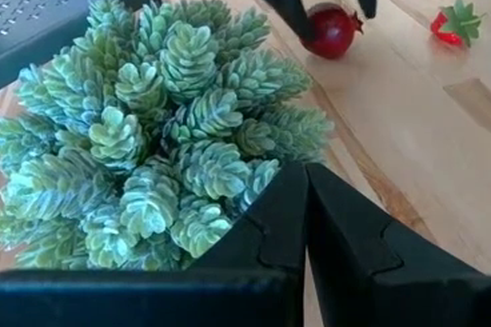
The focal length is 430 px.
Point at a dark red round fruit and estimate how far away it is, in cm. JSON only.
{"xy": [336, 26], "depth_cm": 38.3}
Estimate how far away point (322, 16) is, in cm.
38.5
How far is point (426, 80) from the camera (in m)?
0.366
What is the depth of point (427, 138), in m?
0.315
